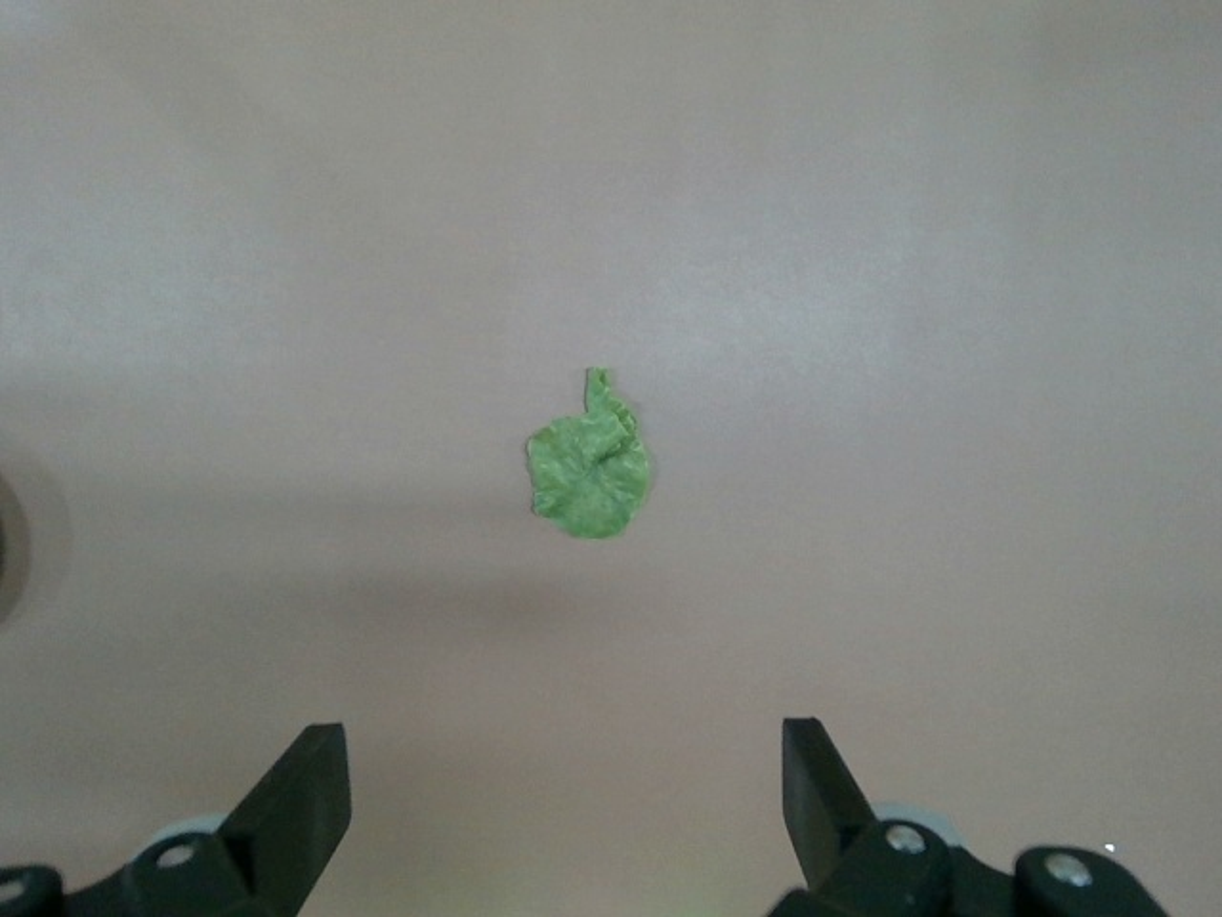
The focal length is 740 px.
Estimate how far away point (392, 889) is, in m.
0.696
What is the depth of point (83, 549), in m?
0.663
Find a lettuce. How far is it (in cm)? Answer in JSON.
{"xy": [592, 469], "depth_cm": 63.9}
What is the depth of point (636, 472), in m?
0.638
